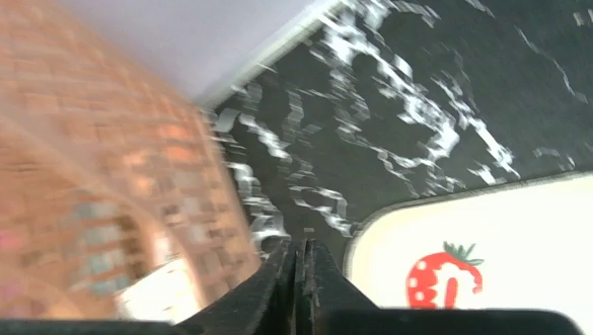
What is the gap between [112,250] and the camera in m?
0.322

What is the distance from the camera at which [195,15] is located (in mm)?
335

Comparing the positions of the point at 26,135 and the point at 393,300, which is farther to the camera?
the point at 393,300

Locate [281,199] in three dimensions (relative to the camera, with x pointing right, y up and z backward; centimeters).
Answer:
(-1.1, -2.5, -33.3)

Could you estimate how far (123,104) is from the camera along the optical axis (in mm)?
276

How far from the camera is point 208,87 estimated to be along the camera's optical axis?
0.383m

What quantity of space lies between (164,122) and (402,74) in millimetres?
175

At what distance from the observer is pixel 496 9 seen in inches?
12.27

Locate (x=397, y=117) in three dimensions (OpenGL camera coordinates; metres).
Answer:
(0.073, 0.035, -0.315)

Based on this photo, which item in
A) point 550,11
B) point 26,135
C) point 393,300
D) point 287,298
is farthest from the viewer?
point 550,11

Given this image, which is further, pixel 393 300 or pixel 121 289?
pixel 121 289

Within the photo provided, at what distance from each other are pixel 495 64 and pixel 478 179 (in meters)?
0.084

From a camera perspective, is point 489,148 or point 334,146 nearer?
point 489,148

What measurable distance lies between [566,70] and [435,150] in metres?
0.096

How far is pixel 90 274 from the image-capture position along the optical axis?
0.291 m

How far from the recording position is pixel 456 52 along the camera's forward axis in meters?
0.313

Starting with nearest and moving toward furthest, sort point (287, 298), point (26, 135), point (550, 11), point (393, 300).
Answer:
point (287, 298), point (26, 135), point (393, 300), point (550, 11)

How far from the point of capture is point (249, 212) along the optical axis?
1.118 ft

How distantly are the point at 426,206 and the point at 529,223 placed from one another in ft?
0.204

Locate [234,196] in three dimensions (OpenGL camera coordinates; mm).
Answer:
(-48, -23, -345)

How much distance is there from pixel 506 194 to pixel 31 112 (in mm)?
257

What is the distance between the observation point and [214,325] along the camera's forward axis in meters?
0.075

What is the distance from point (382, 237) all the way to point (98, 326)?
0.266 meters
